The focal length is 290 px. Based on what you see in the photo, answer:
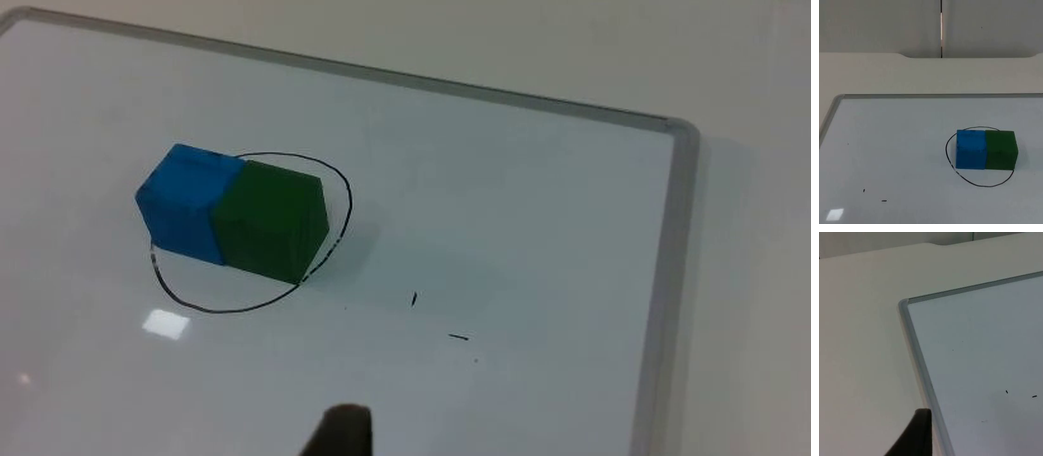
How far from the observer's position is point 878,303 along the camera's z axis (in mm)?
586

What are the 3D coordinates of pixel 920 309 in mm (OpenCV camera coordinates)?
(-20, -68, 569)

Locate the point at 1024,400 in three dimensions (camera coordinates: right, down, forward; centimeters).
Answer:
(13.9, 8.4, 42.2)

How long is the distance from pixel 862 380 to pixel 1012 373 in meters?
0.241

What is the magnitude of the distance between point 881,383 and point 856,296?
23.6cm

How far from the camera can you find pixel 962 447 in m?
0.378

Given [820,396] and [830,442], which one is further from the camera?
[820,396]

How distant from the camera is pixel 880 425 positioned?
15.91 inches

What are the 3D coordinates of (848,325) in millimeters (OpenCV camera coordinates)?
(-154, -35, 545)

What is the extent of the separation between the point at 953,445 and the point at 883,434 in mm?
97

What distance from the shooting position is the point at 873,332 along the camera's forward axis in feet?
1.737

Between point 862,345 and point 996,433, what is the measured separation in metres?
0.271

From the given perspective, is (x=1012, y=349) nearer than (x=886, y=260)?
Yes

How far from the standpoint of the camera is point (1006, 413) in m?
0.409

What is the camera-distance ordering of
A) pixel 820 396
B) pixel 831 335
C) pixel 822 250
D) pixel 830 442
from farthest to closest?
pixel 822 250
pixel 831 335
pixel 820 396
pixel 830 442

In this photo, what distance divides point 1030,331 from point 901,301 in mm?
258

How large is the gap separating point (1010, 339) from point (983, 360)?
0.232ft

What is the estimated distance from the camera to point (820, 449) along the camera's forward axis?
0.385 meters

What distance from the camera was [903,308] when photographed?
572 millimetres

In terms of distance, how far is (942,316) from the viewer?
55.2 centimetres

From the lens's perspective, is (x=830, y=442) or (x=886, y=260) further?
(x=886, y=260)

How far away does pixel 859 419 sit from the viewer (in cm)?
41.2

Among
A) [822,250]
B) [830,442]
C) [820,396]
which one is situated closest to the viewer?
[830,442]
